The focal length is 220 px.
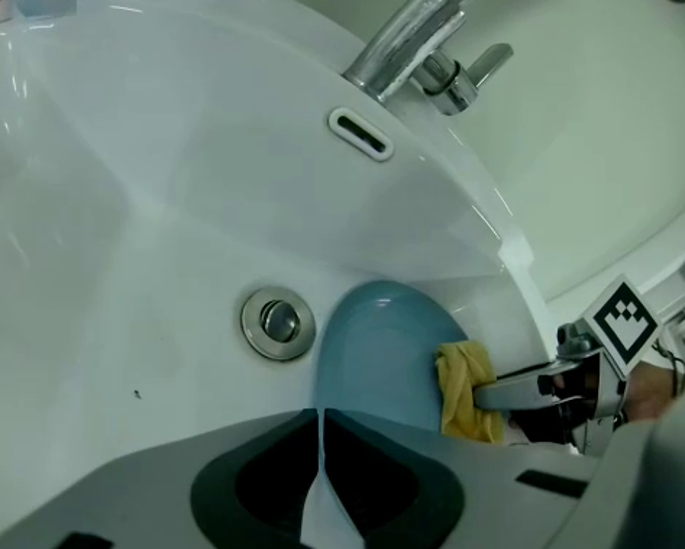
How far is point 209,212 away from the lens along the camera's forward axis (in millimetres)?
146

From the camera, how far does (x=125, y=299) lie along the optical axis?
0.093 m

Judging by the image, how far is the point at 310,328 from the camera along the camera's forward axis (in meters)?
0.175

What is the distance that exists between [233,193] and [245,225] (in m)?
0.027

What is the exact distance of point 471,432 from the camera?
0.568 feet

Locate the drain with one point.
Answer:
(275, 323)

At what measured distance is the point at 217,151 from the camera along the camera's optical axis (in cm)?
12.5

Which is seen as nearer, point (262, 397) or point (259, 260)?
point (262, 397)

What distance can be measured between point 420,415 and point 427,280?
0.153m

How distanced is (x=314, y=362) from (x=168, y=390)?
10.6 cm

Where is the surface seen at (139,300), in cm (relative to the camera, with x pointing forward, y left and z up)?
(9.9, 12.2, -1.3)

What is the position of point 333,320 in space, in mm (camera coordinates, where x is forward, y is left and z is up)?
(193, 7, -42)

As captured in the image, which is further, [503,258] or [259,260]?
[503,258]

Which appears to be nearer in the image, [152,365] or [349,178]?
[152,365]

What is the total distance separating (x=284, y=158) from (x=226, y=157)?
4.0 cm

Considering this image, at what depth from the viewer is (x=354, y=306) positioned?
21.1 cm

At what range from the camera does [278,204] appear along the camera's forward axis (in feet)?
0.530

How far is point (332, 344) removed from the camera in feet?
0.592
